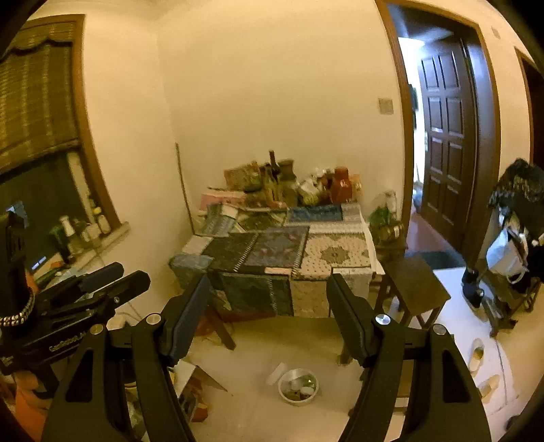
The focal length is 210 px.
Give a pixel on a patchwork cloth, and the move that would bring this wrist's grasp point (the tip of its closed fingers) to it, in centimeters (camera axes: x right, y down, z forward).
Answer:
(336, 253), offset (22.1, 5.5, 49.5)

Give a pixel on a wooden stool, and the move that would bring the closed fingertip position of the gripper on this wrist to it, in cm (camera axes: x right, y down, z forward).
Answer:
[416, 282], offset (66.2, 21.6, 58.3)

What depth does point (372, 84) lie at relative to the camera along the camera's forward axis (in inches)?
31.31

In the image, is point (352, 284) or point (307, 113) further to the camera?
point (307, 113)

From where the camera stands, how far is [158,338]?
7.1cm

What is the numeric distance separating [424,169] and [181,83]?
2.28 m

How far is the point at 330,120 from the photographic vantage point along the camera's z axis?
37.74 inches

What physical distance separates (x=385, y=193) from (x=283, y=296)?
2.773 ft

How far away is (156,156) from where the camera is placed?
112.3 cm

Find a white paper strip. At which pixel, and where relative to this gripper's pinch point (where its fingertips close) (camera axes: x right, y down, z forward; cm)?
[276, 373], offset (5.5, 73.1, 74.5)

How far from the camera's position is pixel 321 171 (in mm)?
1102

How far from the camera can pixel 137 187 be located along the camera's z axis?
1014 mm

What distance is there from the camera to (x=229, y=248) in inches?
30.52

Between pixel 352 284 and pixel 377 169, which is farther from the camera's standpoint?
pixel 377 169

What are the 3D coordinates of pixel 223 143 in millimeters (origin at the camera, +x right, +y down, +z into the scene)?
(-256, -489, 1168)

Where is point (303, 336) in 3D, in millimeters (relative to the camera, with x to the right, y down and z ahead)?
(217, 640, 1052)

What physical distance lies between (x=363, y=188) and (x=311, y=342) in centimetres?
92.0

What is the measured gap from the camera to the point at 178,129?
118.3 cm

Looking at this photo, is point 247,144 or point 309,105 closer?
point 309,105

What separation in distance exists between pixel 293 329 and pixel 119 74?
6.008 ft
